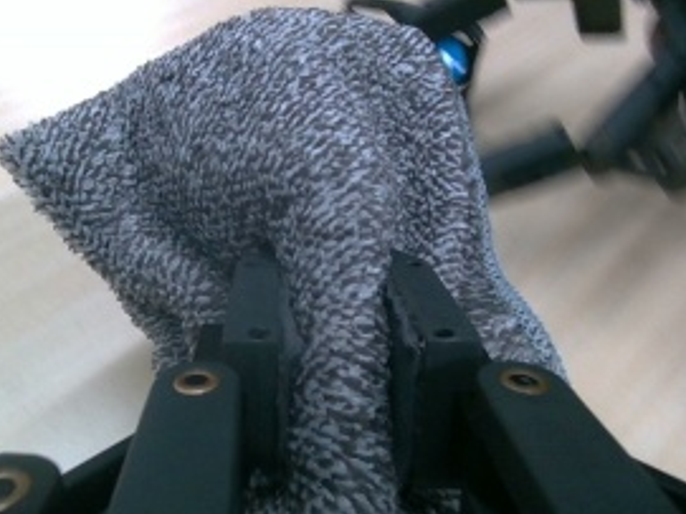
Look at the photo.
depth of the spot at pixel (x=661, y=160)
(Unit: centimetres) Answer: 18.0 centimetres
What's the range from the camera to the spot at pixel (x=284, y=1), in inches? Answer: 11.9 inches
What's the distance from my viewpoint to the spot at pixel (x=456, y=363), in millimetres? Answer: 72 millimetres
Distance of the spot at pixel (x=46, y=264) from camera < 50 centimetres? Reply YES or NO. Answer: YES
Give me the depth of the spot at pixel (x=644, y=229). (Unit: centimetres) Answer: 27.1 centimetres
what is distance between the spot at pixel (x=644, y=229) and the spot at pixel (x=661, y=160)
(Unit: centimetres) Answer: 10.1 centimetres
